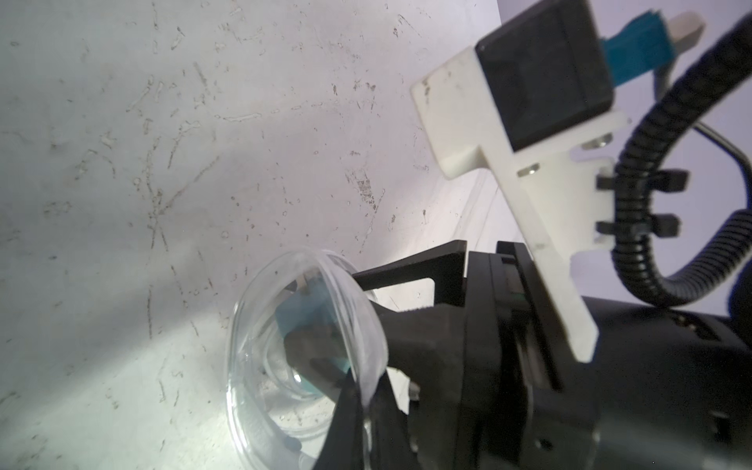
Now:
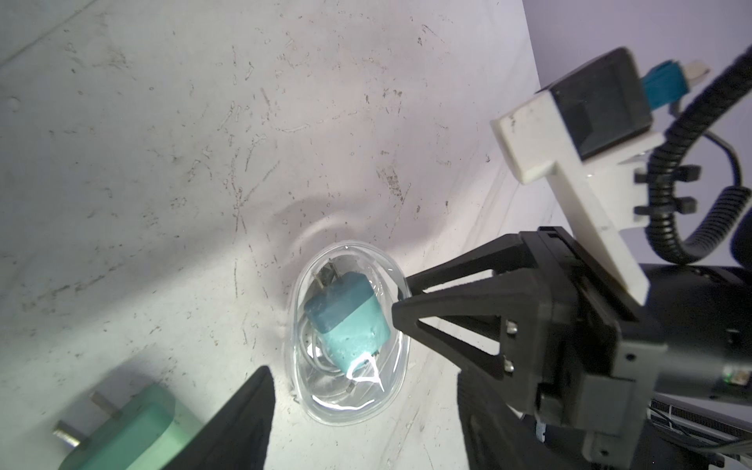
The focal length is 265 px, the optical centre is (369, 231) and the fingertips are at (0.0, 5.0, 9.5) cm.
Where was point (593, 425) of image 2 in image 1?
out of view
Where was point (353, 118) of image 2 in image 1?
[317, 111]
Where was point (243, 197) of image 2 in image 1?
[163, 203]
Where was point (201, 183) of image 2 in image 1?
[97, 182]
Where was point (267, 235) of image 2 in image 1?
[199, 252]
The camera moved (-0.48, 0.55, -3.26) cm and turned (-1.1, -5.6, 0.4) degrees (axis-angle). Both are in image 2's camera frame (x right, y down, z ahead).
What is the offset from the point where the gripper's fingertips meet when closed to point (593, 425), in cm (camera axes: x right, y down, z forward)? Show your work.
Same point in image 1: out of view, so can't triangulate
Estimated depth: about 10.3 cm
Right of the camera: about 8.7 cm
Down from the camera: about 7.1 cm
Offset = (right, down, depth) - fingertips = (8.7, 7.1, 10.3) - (0.0, 5.0, 9.5) = (8.7, 2.1, 0.8) cm
Between the fingers? no
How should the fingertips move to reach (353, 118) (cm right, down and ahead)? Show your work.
Same point in image 1: (317, 111)
Lens distortion: small, but non-square pixels can throw off triangulation
Estimated depth: about 21.3 cm
Right of the camera: about -1.3 cm
Down from the camera: about -8.5 cm
Offset = (right, down, depth) - fingertips = (-1.3, -8.5, 21.3) - (0.0, 5.0, 9.5) = (-1.3, -13.5, 11.8) cm
Between the fingers? no
